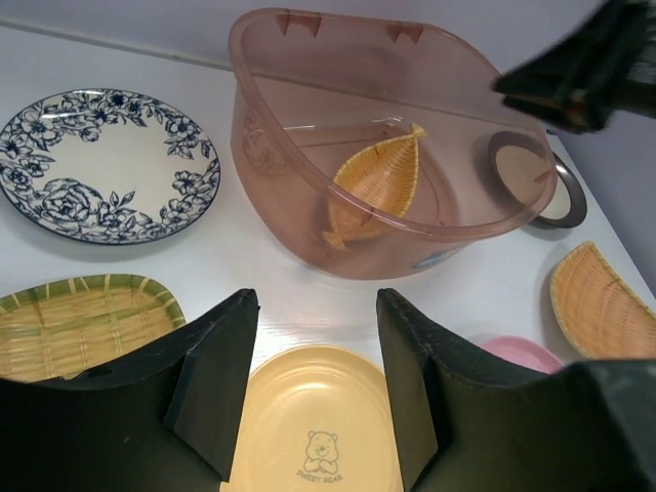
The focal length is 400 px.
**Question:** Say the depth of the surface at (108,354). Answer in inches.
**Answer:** Approx. 13.3 in.

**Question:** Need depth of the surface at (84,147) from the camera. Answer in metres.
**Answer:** Approx. 0.441 m.

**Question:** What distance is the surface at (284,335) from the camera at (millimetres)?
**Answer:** Approx. 427 mm.

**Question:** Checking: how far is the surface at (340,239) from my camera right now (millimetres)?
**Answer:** Approx. 414 mm.

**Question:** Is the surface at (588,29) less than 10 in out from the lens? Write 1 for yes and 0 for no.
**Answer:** 0

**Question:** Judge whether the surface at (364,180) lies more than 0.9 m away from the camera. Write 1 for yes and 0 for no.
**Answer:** 0

